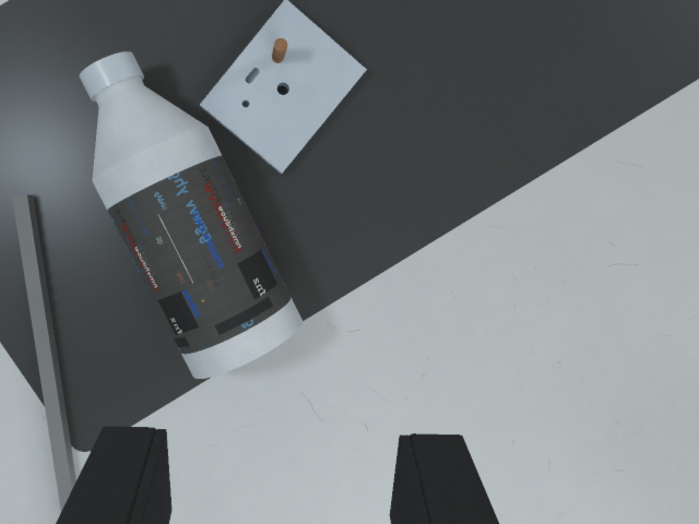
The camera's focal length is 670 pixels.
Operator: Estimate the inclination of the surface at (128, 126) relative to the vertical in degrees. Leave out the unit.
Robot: 58
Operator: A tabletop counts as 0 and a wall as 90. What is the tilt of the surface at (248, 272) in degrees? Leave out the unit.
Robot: 37
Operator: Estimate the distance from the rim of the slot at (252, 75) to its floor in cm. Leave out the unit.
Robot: 0.5
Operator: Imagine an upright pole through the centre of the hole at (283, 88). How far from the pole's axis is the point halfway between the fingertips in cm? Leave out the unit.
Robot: 10.4
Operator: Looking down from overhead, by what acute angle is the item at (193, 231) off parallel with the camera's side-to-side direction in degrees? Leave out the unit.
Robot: 65
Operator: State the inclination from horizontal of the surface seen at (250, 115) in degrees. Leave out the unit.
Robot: 0
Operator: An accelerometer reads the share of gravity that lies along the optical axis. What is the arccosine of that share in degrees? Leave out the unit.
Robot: 11
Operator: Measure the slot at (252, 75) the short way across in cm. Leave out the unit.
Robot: 0.4
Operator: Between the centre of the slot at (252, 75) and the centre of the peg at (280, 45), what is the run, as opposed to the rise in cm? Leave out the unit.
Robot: 1.8
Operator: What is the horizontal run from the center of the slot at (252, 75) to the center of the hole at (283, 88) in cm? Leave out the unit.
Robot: 1.9
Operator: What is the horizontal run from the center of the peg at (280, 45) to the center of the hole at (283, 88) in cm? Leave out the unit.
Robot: 1.8
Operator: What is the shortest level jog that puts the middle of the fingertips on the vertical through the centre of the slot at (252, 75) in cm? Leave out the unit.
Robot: 11.0
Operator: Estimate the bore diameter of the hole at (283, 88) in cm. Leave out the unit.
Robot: 0.7
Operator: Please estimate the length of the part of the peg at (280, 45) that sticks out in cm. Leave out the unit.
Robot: 3.0
